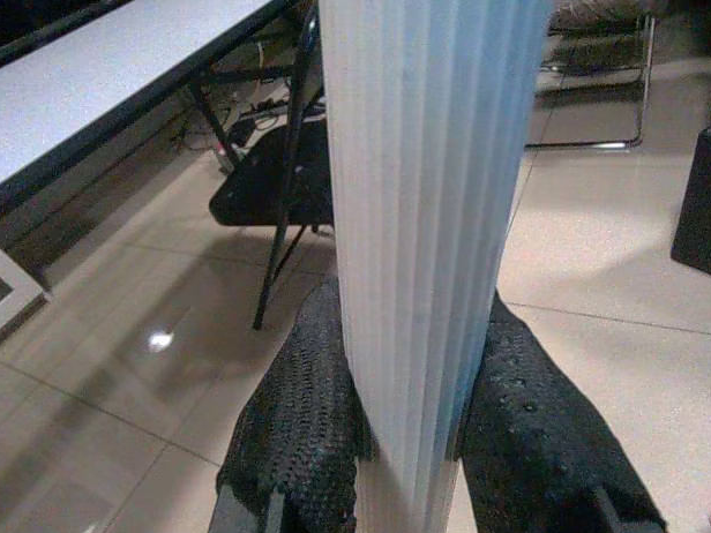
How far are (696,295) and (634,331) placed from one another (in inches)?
5.83

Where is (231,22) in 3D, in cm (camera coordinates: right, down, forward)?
(-18.0, -35.4, 67.8)

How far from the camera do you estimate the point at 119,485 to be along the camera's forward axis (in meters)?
0.952

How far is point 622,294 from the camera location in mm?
945

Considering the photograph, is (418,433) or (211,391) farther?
(211,391)

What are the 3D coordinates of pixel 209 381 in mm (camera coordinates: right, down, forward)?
(-335, 264, 1077)

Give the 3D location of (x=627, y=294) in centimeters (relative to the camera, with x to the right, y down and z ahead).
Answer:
(55.3, 5.8, 94.2)

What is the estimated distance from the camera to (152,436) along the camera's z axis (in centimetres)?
101.3

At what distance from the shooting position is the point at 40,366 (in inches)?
50.19

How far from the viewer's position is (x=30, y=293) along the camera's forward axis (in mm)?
1425

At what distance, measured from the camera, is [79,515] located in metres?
0.931

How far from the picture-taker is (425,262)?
5.6cm

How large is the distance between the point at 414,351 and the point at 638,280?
1.066 m

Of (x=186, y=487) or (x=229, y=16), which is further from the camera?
(x=186, y=487)

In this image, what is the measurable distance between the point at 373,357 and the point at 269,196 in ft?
2.873

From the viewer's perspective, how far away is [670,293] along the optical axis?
0.919 m

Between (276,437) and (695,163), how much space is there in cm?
101.2

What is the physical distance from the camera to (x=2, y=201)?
1.615ft

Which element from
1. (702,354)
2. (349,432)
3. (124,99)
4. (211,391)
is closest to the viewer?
(349,432)

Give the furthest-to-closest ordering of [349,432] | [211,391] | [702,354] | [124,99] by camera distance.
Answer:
[211,391] > [702,354] > [124,99] > [349,432]

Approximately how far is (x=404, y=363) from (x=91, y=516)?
43.90 inches

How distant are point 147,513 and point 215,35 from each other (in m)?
0.859

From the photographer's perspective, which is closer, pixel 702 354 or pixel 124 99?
pixel 124 99
